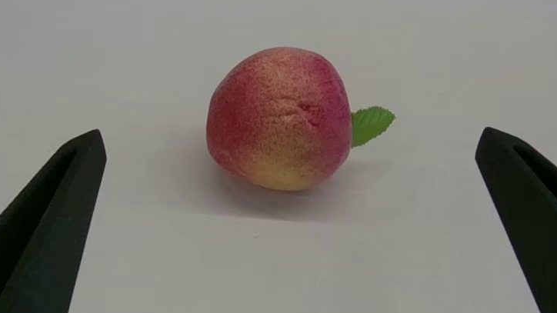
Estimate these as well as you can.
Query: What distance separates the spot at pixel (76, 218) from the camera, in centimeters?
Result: I'd say 10.0 cm.
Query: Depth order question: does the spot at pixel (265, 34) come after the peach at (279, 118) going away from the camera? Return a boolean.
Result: True
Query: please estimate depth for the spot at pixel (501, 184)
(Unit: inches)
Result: It's 4.5 in away.
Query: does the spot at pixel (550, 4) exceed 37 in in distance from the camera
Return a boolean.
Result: False
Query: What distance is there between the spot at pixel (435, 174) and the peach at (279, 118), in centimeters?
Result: Roughly 12.5 cm.
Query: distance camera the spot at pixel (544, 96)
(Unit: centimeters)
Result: Around 40.0 cm.
